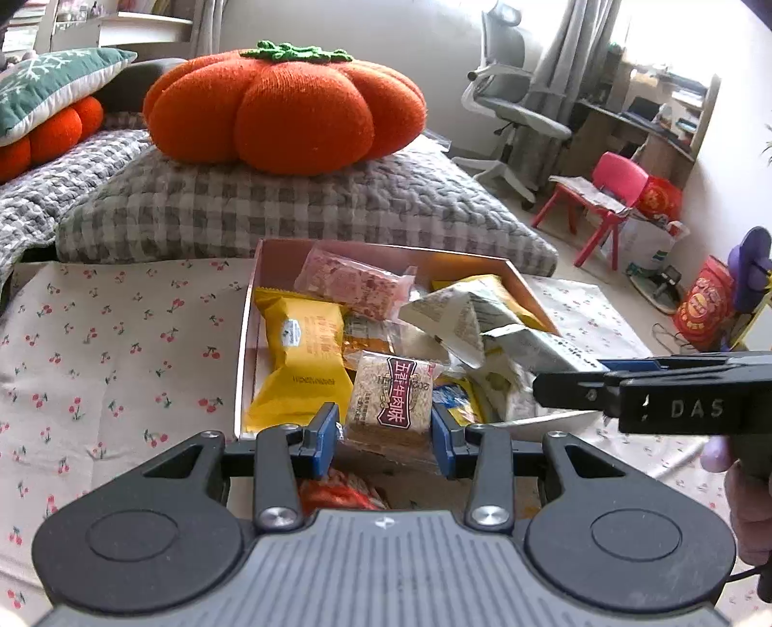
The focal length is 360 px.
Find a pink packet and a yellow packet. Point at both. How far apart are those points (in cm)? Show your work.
Pink packet: at (374, 293), depth ~ 28.3 cm
Yellow packet: at (304, 329), depth ~ 22.7 cm
Difference across the image ~ 5.2 cm
Depth difference = 28.3 - 22.7 = 5.6 cm
Total distance = sqrt(difference across the image**2 + depth difference**2) = sqrt(5.2**2 + 5.6**2) = 7.6 cm
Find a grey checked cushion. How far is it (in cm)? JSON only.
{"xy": [164, 208], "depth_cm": 30.2}
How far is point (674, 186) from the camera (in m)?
1.161
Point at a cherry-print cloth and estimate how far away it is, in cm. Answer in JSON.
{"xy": [119, 360], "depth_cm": 22.9}
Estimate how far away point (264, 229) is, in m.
0.347
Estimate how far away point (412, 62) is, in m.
1.722
